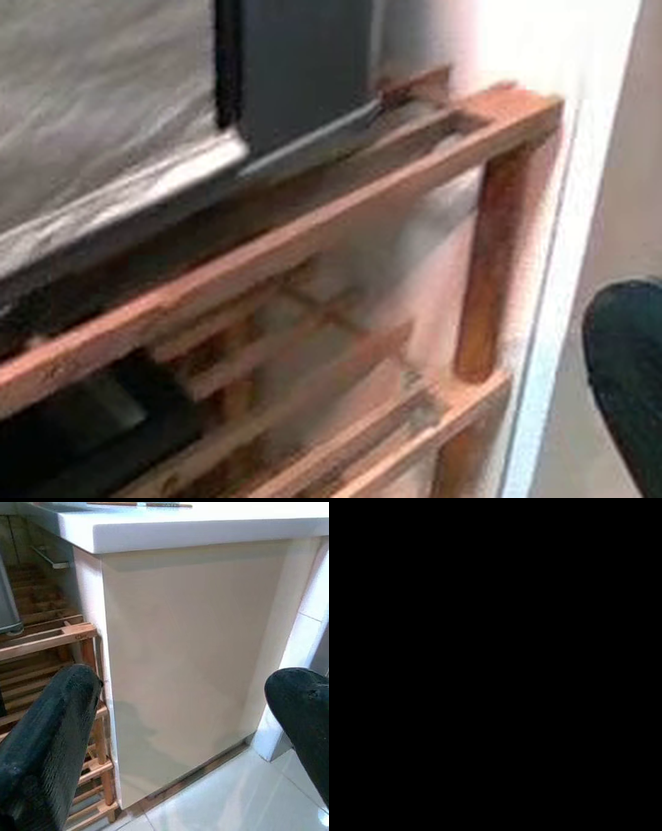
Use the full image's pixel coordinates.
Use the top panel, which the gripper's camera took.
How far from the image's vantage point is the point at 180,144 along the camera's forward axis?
0.338 meters

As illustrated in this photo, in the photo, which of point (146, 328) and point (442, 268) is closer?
point (146, 328)

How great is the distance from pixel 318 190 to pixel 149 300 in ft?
0.354

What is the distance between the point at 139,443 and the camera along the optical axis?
51.9cm

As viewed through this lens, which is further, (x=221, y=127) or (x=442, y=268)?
(x=442, y=268)

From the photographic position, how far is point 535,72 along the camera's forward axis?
529 millimetres

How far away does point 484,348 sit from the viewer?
0.610 metres

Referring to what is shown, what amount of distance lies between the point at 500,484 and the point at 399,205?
0.307 meters

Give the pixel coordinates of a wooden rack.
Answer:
(229, 435)

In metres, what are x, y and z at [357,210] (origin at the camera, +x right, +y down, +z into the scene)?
(0.010, -0.017, 0.423)

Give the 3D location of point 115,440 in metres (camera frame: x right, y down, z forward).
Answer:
(-0.113, 0.100, 0.510)

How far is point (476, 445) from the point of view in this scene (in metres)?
0.680

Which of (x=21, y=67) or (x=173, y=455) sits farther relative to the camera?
(x=173, y=455)

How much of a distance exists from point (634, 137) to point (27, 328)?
1.111 ft

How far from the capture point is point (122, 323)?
0.346 metres

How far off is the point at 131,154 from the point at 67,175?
25 mm

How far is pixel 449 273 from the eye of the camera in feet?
2.007

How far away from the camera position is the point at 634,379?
0.096m
